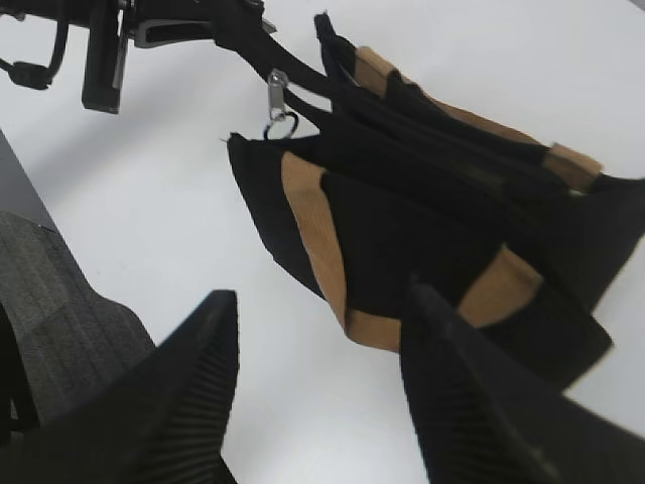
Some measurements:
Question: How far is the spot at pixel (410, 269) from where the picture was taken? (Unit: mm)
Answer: 322 millimeters

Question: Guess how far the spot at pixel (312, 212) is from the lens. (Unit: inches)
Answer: 13.2 inches

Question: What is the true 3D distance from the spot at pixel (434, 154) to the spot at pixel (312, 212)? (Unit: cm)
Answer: 9.2 centimeters

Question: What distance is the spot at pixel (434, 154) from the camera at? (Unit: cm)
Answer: 28.8 centimeters

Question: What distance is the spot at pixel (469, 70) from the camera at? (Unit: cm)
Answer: 49.5 centimeters

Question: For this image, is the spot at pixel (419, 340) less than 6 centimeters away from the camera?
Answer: no

